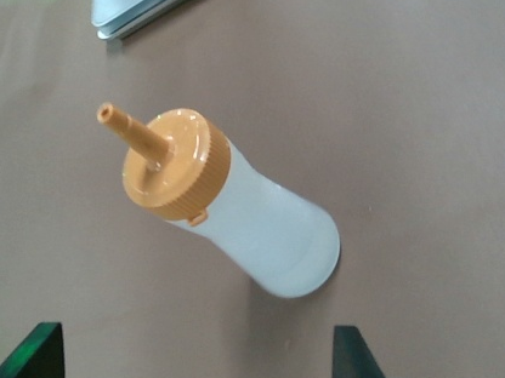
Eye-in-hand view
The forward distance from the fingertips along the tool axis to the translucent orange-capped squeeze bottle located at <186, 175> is 5.1 cm.
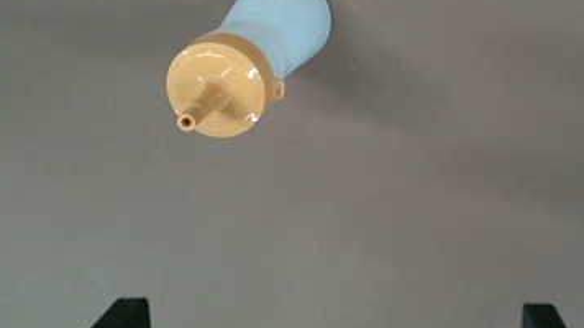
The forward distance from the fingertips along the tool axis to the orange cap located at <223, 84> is 16.6 cm.
